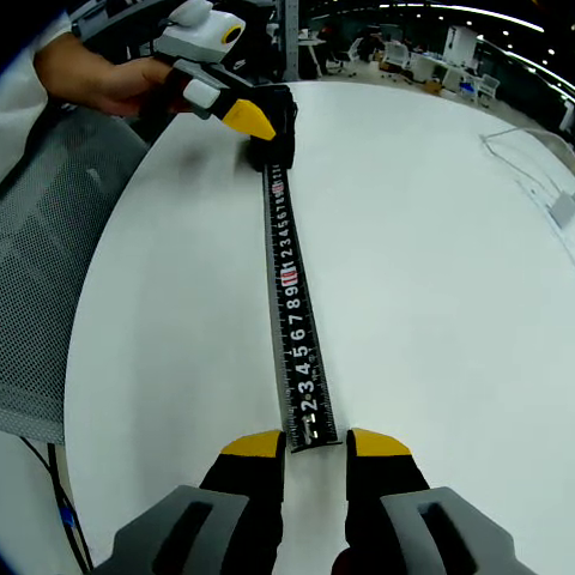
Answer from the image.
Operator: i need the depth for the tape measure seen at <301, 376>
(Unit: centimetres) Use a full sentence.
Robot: The distance from the camera to the tape measure seen at <301, 376> is 13.1cm.
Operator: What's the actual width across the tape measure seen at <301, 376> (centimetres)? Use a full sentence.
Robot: The real-world width of the tape measure seen at <301, 376> is close to 2.4cm.
